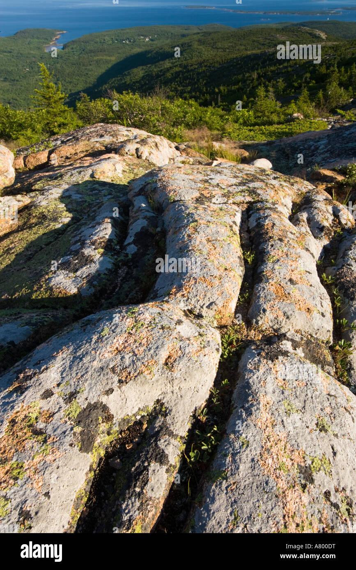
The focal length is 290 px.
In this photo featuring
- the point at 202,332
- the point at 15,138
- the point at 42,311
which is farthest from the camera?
the point at 15,138

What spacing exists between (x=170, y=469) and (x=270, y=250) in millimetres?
3890

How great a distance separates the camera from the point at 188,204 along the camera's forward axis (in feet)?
20.9

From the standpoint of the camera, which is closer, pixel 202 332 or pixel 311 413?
pixel 311 413

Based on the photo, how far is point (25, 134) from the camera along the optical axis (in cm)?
2716

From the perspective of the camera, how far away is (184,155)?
1421 centimetres

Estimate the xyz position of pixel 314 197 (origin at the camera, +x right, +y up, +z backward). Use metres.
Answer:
(3.61, 2.33, -7.60)

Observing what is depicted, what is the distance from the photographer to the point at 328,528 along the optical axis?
8.93 ft

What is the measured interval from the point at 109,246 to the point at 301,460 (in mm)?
5095

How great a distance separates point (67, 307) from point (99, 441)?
9.28ft

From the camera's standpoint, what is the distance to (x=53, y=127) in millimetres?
30062

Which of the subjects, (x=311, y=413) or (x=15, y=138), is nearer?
(x=311, y=413)

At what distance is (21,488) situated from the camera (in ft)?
8.62

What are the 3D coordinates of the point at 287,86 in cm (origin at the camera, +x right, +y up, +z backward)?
(2784, 5072, -7312)

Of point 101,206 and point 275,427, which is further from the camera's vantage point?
point 101,206

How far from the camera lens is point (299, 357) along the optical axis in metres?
3.96

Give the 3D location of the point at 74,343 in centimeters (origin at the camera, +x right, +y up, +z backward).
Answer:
(-136, -77, -378)

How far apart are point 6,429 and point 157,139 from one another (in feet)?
41.1

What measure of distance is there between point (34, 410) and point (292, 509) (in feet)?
9.14

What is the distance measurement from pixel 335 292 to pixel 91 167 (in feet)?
27.7

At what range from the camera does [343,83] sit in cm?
5947

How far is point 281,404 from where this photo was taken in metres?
3.38

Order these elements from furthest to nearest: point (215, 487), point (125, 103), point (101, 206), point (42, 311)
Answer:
point (125, 103), point (101, 206), point (42, 311), point (215, 487)
